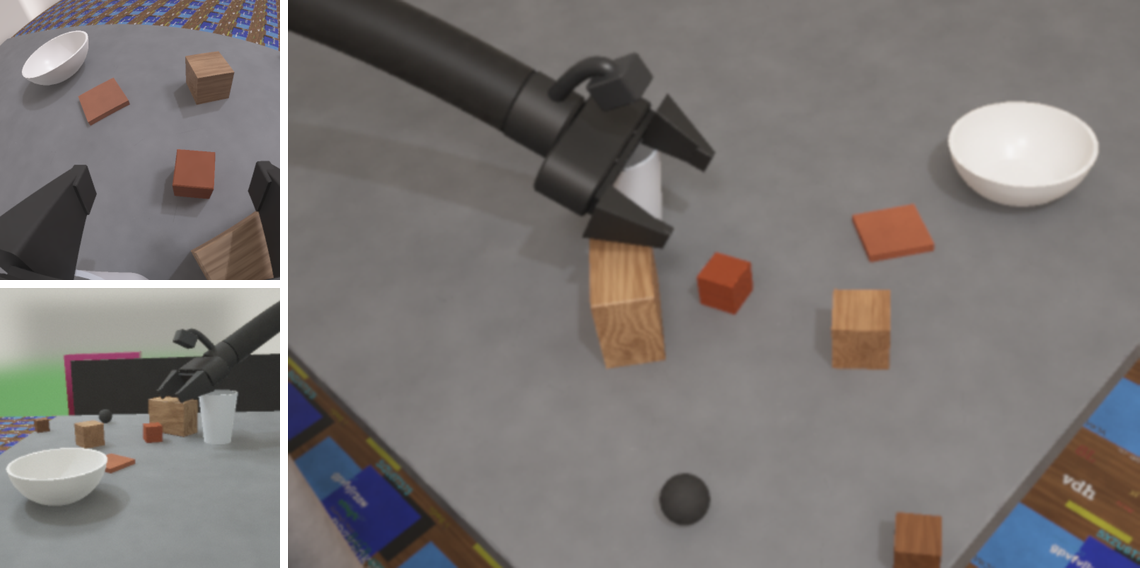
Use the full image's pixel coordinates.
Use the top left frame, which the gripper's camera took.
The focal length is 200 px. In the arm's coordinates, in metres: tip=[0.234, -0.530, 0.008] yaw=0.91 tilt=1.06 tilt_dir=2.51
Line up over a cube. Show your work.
Cube: pixel (194, 174)
Where the gripper would land, going straight down: (178, 211)
Gap right in the picture: about 0.014 m
Gap up in the picture: about 0.024 m
Picture right, in the arm's axes = (cos(yaw), sin(yaw)) = (cos(0.91), sin(0.91)) = (0.614, 0.790)
Picture up, in the arm's axes = (-sin(yaw), cos(yaw)) = (-0.790, 0.614)
Move = gap right * picture right + gap up * picture up = 0.014 * (0.614, 0.790) + 0.024 * (-0.790, 0.614) = (-0.010, 0.026) m
New position = tip + move = (0.234, -0.530) + (-0.010, 0.026) = (0.224, -0.504) m
Distance to move = sqrt((-0.010)^2 + 0.026^2) = 0.028 m
Lined up to begin with (within 0.02 m)? 0.028 >= 0.02, so no
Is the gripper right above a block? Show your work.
Block: pixel (208, 77)
Where the gripper would land, going straight down: (178, 211)
Gap right in the picture: about 0.038 m
Gap up in the picture: about 0.125 m
Picture right, in the arm's axes = (cos(yaw), sin(yaw)) = (cos(0.91), sin(0.91)) = (0.614, 0.790)
Picture up, in the arm's axes = (-sin(yaw), cos(yaw)) = (-0.790, 0.614)
Move = gap right * picture right + gap up * picture up = 0.038 * (0.614, 0.790) + 0.125 * (-0.790, 0.614) = (-0.075, 0.107) m
New position = tip + move = (0.234, -0.530) + (-0.075, 0.107) = (0.159, -0.423) m
Distance to move = sqrt((-0.075)^2 + 0.107^2) = 0.131 m
Lined up (within 0.02 m)? 0.131 >= 0.02, so no
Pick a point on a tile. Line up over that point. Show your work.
Tile: pixel (103, 101)
Where the gripper would land, going straight down: (178, 211)
Gap right in the picture: about -0.089 m
Gap up in the picture: about 0.134 m
Picture right, in the arm's axes = (cos(yaw), sin(yaw)) = (cos(0.91), sin(0.91)) = (0.614, 0.790)
Picture up, in the arm's axes = (-sin(yaw), cos(yaw)) = (-0.790, 0.614)
Move = gap right * picture right + gap up * picture up = -0.089 * (0.614, 0.790) + 0.134 * (-0.790, 0.614) = (-0.161, 0.012) m
New position = tip + move = (0.234, -0.530) + (-0.161, 0.012) = (0.073, -0.518) m
Distance to move = sqrt((-0.161)^2 + 0.012^2) = 0.161 m
Lined up to begin with (within 0.02 m)? 0.161 >= 0.02, so no
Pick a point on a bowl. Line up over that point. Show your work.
Bowl: pixel (55, 57)
Where the gripper would land, going straight down: (178, 211)
Gap right in the picture: about -0.213 m
Gap up in the picture: about 0.265 m
Picture right, in the arm's axes = (cos(yaw), sin(yaw)) = (cos(0.91), sin(0.91)) = (0.614, 0.790)
Picture up, in the arm's axes = (-sin(yaw), cos(yaw)) = (-0.790, 0.614)
Move = gap right * picture right + gap up * picture up = -0.213 * (0.614, 0.790) + 0.265 * (-0.790, 0.614) = (-0.340, -0.006) m
New position = tip + move = (0.234, -0.530) + (-0.340, -0.006) = (-0.106, -0.536) m
Distance to move = sqrt((-0.340)^2 + (-0.006)^2) = 0.340 m
Lined up to begin with (within 0.02 m)? 0.340 >= 0.02, so no
